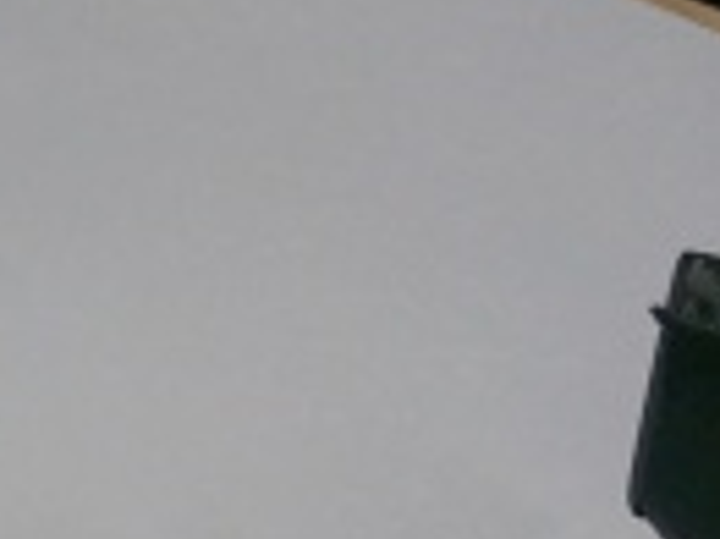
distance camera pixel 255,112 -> That's 0.425 m.
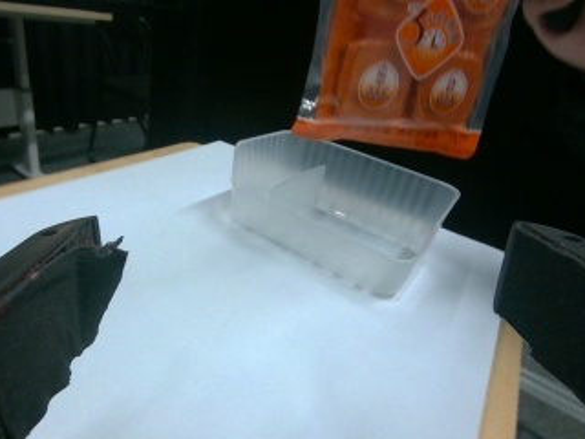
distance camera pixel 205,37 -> That's 1.438 m.
